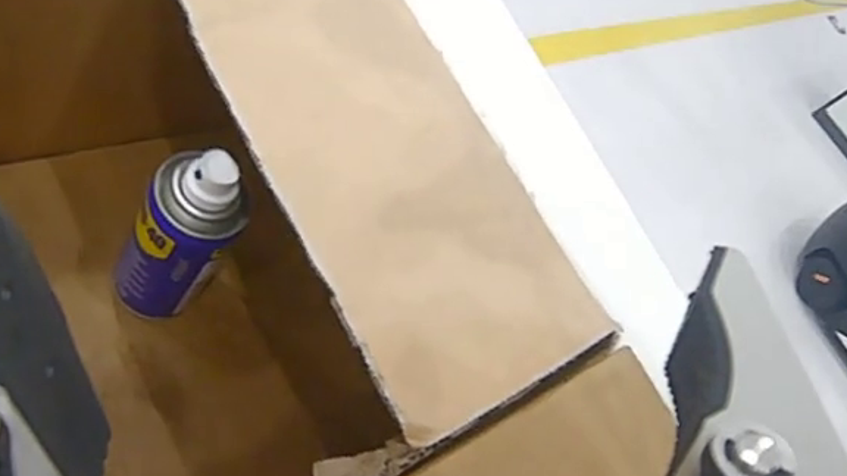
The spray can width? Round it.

Approximately 4 centimeters

